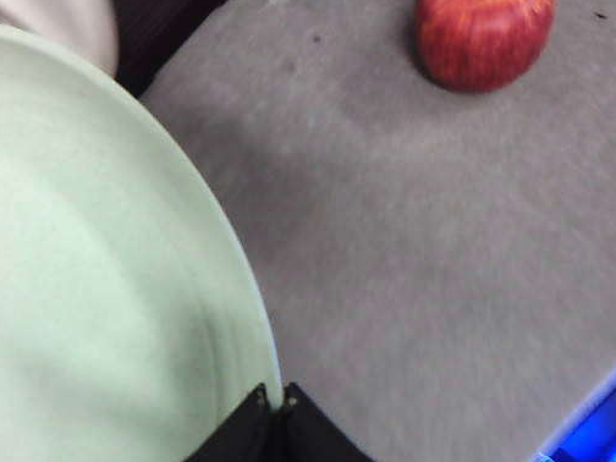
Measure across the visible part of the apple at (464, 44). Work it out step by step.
Real size ≈ 6.6 cm
Edge pixels: (417, 44), (545, 44)
Apparent size = 545 − 417 = 128 px
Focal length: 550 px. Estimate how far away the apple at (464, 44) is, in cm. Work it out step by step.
Distance from the camera = focal length × real size / apparent size = 550 × 6.6 / 128 = 28.4 cm
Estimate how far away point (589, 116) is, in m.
0.316
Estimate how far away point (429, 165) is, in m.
0.331
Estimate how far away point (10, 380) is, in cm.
17.6
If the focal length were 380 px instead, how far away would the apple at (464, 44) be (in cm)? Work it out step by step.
Distance from the camera = focal length × real size / apparent size = 380 × 6.6 / 128 = 19.6 cm
